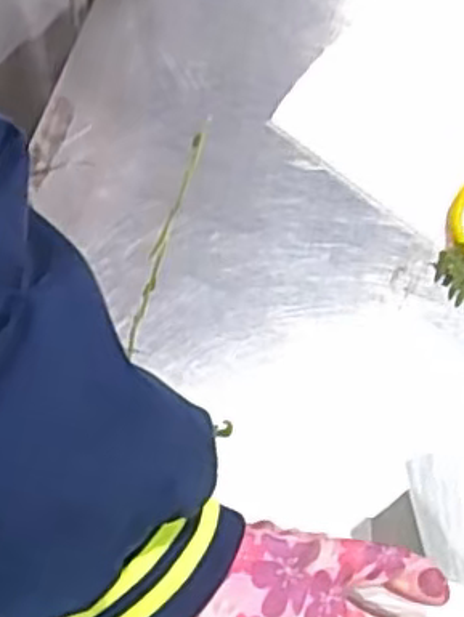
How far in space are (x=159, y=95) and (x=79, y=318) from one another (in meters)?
0.388

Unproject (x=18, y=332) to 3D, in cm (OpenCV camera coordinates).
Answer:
(-6.7, 0.8, 29.0)

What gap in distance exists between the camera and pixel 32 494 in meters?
0.286

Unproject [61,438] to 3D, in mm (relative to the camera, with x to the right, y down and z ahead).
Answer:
(-54, 41, 287)

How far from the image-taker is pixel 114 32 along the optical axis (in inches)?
27.16

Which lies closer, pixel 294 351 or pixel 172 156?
pixel 294 351

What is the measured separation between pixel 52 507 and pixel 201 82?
43.7cm

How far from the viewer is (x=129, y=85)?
66.2cm

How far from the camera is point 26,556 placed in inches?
11.46

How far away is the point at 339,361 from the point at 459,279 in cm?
9.6

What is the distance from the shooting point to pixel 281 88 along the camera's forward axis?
66.5 centimetres

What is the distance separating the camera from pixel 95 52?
67.5cm

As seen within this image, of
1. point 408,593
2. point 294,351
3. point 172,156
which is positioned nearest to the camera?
point 408,593

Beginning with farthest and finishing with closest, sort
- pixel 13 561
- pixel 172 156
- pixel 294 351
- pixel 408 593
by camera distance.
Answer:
pixel 172 156, pixel 294 351, pixel 408 593, pixel 13 561

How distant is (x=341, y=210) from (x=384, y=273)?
0.052 m

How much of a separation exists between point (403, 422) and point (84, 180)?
10.18 inches

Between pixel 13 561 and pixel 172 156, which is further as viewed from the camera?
pixel 172 156

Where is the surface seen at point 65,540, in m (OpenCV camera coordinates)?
(-0.054, 0.075, 0.289)

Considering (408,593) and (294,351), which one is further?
(294,351)

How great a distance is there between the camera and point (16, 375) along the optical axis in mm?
288

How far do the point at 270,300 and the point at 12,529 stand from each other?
31.8 cm

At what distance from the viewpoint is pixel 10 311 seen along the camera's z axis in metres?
0.292

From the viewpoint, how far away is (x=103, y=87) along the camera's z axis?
66.0 cm
